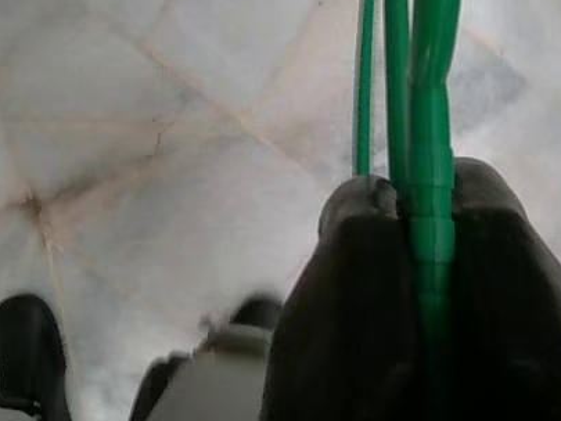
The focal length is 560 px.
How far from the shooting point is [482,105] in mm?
635

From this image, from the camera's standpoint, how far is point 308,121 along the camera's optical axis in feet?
2.095

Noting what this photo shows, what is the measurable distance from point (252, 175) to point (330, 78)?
14.1cm

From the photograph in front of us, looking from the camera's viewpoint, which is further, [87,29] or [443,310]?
[87,29]

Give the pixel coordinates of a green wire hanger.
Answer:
(439, 56)

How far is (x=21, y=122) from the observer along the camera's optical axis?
643 mm

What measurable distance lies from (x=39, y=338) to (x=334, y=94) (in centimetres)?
40.9

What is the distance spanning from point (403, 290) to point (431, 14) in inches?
1.31

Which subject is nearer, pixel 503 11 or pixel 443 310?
pixel 443 310

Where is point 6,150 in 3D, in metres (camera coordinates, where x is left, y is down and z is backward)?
(0.299, -0.066, -0.644)

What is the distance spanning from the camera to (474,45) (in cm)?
63.5

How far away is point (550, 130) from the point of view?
0.634 m

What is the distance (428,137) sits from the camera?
7.0 centimetres

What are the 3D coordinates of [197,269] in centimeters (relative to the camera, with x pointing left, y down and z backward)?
(9.2, 6.6, -64.3)

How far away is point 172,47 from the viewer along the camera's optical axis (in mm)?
641

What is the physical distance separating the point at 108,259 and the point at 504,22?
1.738ft

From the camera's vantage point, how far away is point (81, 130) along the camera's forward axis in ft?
2.109
